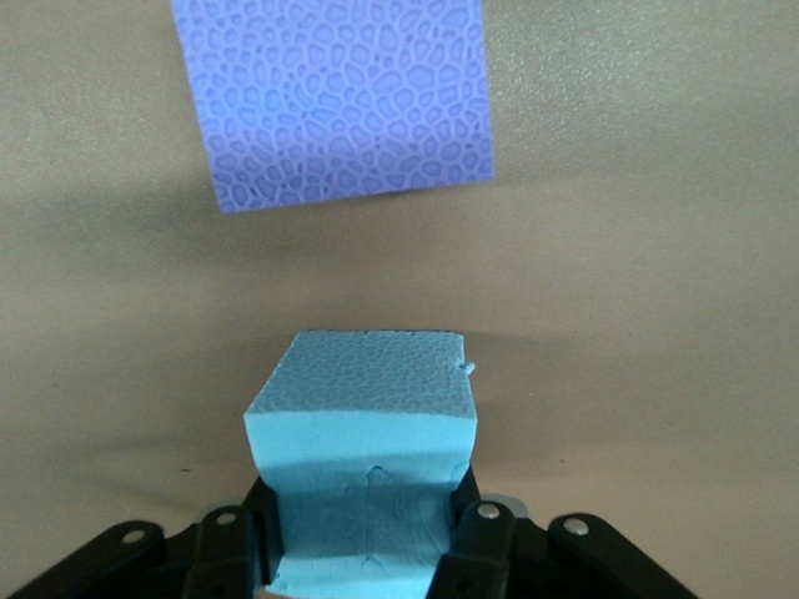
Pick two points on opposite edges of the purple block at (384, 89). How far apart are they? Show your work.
True span ~ 8.2 cm
Edges: (195, 107), (487, 80)
Span in the image = sqrt((487 - 195)**2 + (107 - 80)**2) = 293 px
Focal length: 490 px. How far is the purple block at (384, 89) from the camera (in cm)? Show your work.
Distance from the camera = focal length * true span / span in the image = 490 * 8.2 / 293 = 13.7 cm
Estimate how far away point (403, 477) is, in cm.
12.1
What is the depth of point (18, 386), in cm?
18.8
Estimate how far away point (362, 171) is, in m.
0.141
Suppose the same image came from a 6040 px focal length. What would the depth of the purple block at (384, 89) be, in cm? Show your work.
Distance from the camera = focal length * true span / span in the image = 6040 * 8.2 / 293 = 169.0 cm
